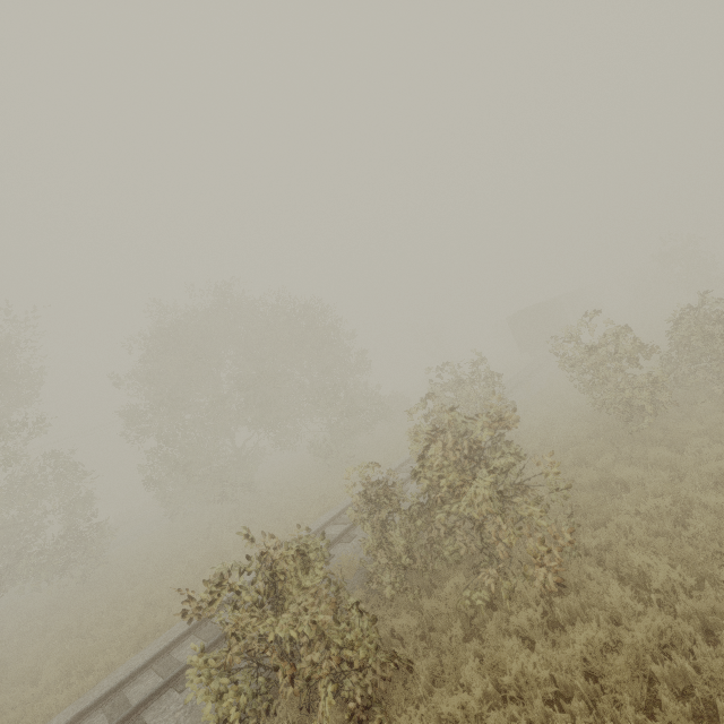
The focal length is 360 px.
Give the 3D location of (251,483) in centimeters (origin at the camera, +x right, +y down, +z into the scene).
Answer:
(-706, 779, 2319)

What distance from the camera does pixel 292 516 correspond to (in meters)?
17.3

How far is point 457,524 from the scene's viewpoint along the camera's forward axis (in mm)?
8102

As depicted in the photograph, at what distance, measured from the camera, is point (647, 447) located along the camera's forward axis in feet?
33.9

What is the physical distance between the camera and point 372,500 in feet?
29.2

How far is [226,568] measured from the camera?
21.4 ft

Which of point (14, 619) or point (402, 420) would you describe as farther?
point (402, 420)

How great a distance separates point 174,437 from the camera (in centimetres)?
2120

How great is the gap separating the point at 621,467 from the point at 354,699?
870 cm

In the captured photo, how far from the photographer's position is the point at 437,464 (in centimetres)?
775

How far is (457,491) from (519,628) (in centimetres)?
245

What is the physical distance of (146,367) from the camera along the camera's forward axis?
910 inches

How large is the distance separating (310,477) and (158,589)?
1108 cm

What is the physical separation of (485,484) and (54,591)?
27261 mm

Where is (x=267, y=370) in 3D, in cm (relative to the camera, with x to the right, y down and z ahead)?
(-588, 53, 2253)

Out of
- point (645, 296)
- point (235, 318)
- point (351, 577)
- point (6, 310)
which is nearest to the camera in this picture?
point (351, 577)

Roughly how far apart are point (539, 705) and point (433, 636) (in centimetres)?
253

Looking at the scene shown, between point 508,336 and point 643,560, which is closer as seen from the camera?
point 643,560

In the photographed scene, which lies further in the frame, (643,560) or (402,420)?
(402,420)

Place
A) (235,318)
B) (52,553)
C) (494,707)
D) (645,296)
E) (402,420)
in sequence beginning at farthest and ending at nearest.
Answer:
(645,296)
(402,420)
(235,318)
(52,553)
(494,707)

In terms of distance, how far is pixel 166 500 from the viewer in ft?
76.3

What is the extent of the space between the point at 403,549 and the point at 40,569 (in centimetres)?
1897
